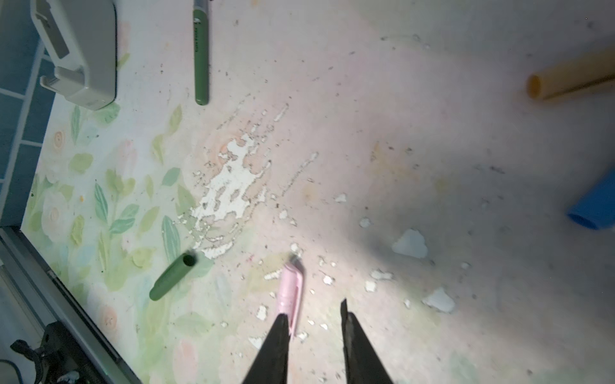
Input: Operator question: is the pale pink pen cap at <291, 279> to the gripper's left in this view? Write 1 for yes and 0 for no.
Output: 1
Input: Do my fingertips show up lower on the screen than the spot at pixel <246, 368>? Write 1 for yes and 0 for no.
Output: 0.
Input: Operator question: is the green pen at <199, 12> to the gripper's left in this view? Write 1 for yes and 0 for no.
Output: 1
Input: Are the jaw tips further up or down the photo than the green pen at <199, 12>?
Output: The jaw tips are further down in the photo.
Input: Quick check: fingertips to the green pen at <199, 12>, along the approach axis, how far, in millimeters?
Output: About 193 mm.
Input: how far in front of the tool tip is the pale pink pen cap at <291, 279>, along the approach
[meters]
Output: About 0.058 m along the axis.
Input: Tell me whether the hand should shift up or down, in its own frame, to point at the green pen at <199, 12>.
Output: In the gripper frame, the vertical direction toward the green pen at <199, 12> is up.
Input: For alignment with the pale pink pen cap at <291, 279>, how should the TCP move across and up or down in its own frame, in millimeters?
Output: Move the gripper 14 mm to the left and 34 mm down.
